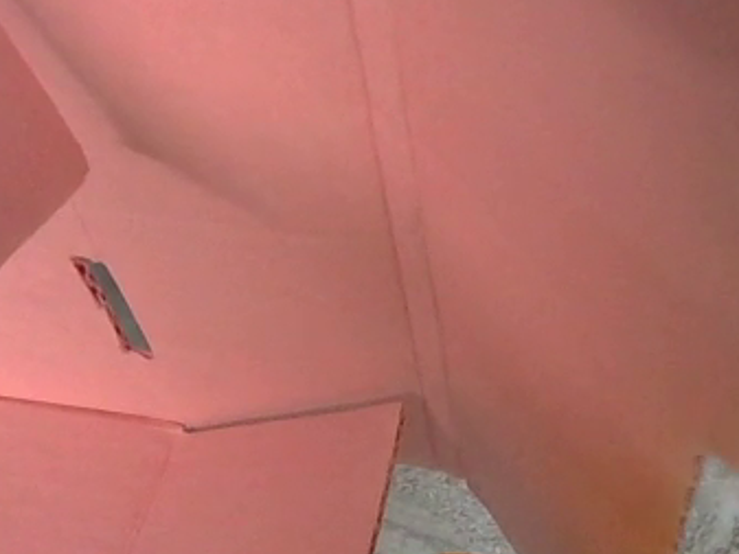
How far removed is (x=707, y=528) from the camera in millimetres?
242

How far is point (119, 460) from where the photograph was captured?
133 millimetres

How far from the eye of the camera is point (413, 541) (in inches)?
9.26

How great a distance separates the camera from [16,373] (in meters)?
0.139

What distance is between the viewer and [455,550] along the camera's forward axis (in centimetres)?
23.6
